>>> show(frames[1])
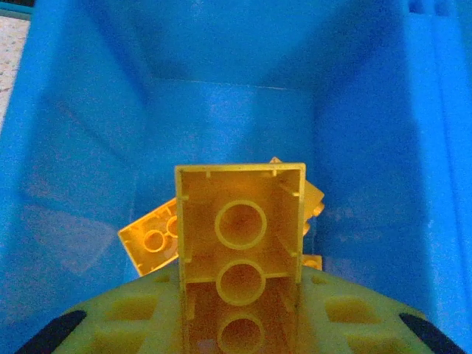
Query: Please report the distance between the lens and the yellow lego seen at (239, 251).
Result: 0.08 metres
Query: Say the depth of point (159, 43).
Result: 0.18 metres
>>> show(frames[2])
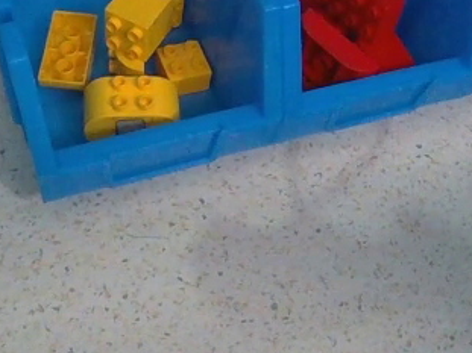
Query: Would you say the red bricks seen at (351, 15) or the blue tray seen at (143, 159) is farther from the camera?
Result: the red bricks
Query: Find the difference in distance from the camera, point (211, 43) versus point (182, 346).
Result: 0.07 metres
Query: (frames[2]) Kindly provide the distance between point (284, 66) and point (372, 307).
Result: 0.16 metres
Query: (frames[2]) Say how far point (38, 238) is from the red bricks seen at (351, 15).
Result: 0.27 metres
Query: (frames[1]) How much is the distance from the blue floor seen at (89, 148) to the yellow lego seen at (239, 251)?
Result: 0.09 metres
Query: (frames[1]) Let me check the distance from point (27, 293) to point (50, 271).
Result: 0.01 metres
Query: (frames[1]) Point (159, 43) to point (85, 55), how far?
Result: 0.06 metres
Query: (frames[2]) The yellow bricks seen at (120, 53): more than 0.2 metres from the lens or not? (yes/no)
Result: yes
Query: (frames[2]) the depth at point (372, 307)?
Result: 0.38 metres
